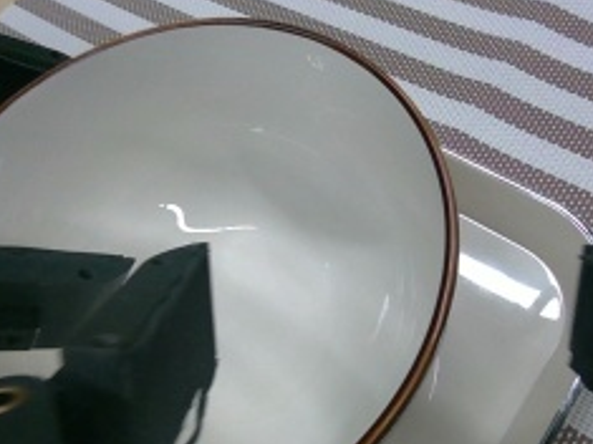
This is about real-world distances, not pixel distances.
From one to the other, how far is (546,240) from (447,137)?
53mm

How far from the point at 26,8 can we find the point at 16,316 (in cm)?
21.3

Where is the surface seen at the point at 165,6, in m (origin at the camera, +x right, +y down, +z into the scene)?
(-0.058, -0.096, 0.253)

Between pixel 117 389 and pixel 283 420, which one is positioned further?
pixel 283 420

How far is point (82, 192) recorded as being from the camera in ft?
0.482

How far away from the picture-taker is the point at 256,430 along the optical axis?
15.2cm

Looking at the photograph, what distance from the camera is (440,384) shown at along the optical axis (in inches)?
5.78

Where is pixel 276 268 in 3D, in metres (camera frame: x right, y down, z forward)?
(-0.006, 0.014, 0.169)

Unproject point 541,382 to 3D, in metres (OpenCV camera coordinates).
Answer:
(0.065, 0.042, 0.138)

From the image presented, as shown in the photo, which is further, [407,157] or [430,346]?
[407,157]

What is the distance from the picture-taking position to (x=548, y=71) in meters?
0.191

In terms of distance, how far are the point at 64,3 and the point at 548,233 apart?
0.240 m

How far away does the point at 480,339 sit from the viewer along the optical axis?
150 mm

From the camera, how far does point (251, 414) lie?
0.508 feet

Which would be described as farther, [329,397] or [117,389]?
[329,397]

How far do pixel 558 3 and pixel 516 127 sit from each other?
6.2cm

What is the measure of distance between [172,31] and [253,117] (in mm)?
28

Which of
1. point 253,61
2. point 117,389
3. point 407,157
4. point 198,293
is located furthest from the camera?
point 253,61

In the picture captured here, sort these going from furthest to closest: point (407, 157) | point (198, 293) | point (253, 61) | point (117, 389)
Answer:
point (253, 61) > point (407, 157) > point (198, 293) > point (117, 389)

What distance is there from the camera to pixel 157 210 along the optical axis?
0.156m

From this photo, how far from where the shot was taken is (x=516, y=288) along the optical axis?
6.07 inches

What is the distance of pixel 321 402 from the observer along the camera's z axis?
0.151m

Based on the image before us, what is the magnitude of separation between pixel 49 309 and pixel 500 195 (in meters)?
0.120
